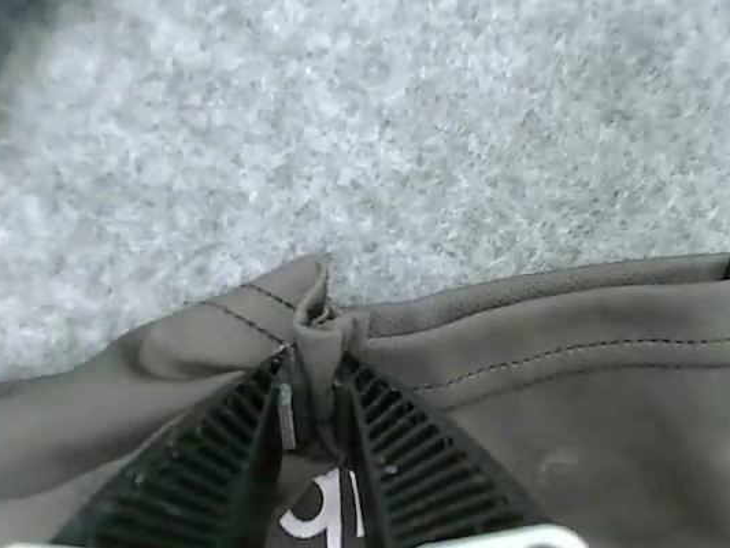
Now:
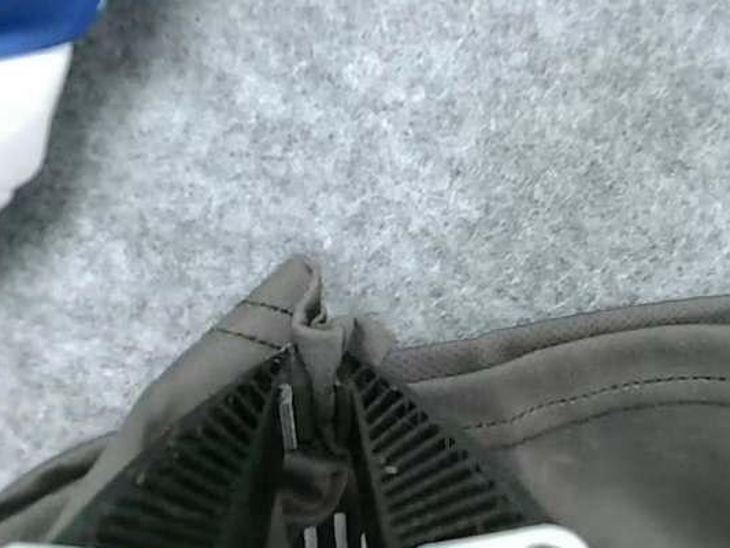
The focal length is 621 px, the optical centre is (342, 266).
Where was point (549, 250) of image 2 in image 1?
[487, 203]
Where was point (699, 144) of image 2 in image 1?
[639, 93]
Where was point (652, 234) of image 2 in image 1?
[593, 187]
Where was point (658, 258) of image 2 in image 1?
[600, 211]
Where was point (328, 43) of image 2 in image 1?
out of view
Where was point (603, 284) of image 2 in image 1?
[543, 238]
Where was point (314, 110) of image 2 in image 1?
[234, 57]
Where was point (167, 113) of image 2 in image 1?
[78, 60]
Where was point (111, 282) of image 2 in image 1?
[27, 239]
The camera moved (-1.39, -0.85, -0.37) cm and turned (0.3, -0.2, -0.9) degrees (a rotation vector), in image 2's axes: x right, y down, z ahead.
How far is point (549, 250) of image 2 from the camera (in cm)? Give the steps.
Same point in image 1: (487, 203)
Lens distortion: small
Without the rotation = (487, 203) rotated by (-0.3, 0.2, 0.9) degrees = (490, 209)
Disparity in x = 490 - 549 = -59 px
Pixels from centre = 490 - 342 = 148 px
Depth = (focal length × move right - pixels from centre × move ahead) / disparity = (621 × (-1.39) - 148 × (-0.37)) / (-59) = (-863.19 - (-54.76)) / (-59) = -808.43 / (-59) = 13.7 cm
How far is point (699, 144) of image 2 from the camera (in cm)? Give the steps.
Same point in image 1: (639, 93)
Lens distortion: small
Without the rotation = (639, 93) rotated by (-0.3, 0.2, 0.9) degrees = (644, 101)
Disparity in x = 644 - 699 = -55 px
Pixels from centre = 644 - 342 = 302 px
Depth = (focal length × move right - pixels from centre × move ahead) / disparity = (621 × (-1.39) - 302 × (-0.37)) / (-55) = (-863.19 - (-111.74)) / (-55) = -751.45 / (-55) = 13.7 cm
